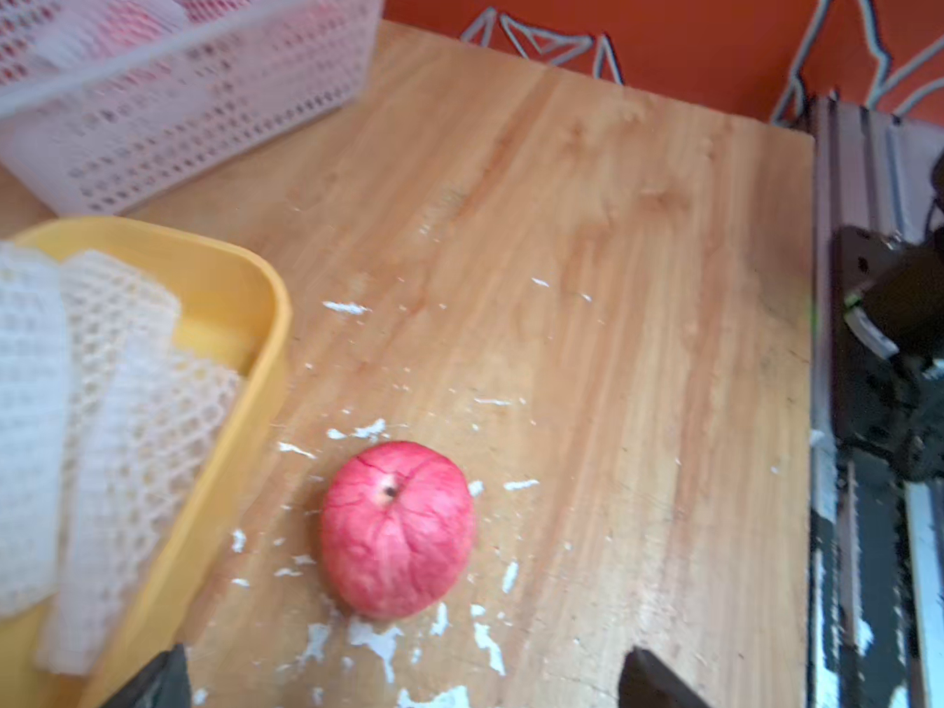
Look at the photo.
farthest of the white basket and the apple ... The white basket
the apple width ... 6.2 cm
